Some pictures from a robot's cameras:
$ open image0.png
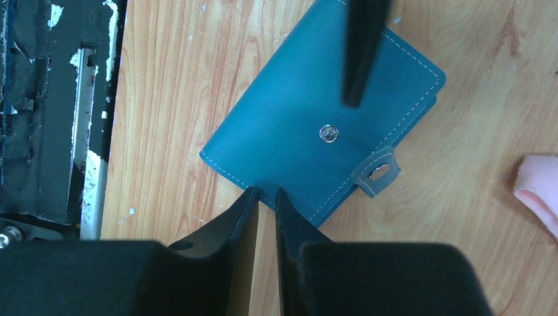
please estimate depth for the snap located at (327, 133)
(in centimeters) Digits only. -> 13.5
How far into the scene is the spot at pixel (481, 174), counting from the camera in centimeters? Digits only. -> 15.4
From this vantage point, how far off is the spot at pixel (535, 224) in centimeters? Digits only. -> 15.6
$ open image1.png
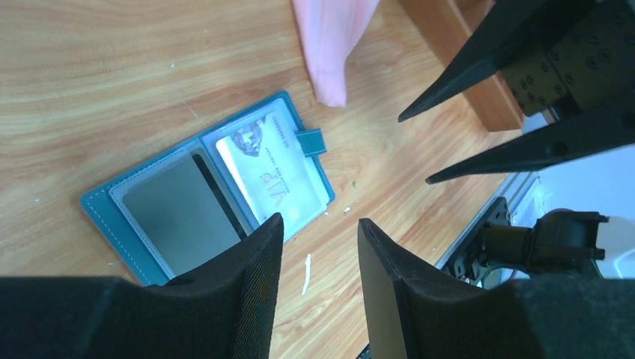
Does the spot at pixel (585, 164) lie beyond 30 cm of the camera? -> Yes.
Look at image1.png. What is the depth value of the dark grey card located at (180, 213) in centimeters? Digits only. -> 19.6
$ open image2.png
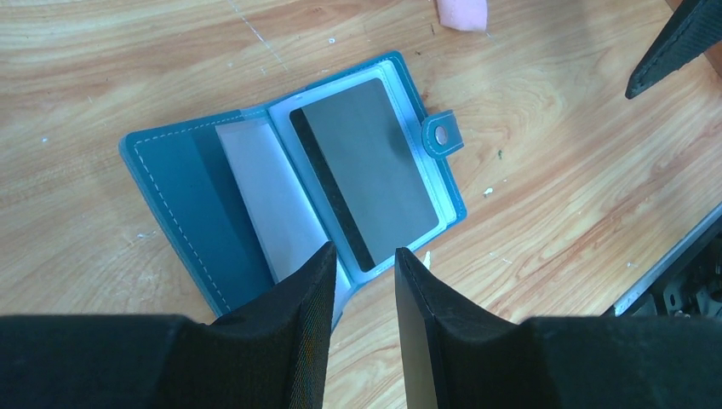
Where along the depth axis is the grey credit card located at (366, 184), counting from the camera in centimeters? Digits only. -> 18.3
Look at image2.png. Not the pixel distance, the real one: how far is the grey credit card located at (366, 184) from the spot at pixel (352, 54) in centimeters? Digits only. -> 6.9
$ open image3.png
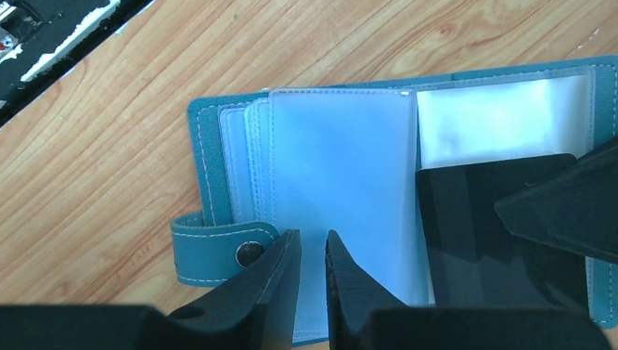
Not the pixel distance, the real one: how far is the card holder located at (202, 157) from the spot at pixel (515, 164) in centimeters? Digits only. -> 11.3
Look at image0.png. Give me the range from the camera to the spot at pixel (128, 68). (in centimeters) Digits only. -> 16.3
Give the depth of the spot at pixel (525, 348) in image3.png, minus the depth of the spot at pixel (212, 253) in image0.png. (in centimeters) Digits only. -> -3.3
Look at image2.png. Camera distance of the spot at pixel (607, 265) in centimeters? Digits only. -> 28.9
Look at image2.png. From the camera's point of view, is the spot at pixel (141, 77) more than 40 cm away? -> No.
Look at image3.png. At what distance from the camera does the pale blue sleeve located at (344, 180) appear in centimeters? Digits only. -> 15.0
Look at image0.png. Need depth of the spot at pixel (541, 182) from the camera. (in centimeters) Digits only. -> 13.4
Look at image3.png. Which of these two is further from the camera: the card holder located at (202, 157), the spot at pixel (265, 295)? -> card holder located at (202, 157)
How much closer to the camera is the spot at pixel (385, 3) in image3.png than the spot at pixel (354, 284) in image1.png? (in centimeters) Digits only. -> 16.0
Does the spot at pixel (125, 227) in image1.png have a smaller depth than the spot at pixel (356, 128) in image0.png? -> No.
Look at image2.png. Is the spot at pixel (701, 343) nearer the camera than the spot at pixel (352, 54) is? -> Yes.
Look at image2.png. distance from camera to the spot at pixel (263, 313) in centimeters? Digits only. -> 8.1
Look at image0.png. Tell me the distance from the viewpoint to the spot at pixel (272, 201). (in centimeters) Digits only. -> 14.6
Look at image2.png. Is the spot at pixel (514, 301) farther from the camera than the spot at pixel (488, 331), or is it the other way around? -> spot at pixel (514, 301)
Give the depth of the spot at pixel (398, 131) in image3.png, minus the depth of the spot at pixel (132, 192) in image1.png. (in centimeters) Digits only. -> -2.8
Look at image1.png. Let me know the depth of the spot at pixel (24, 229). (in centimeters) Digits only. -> 15.9
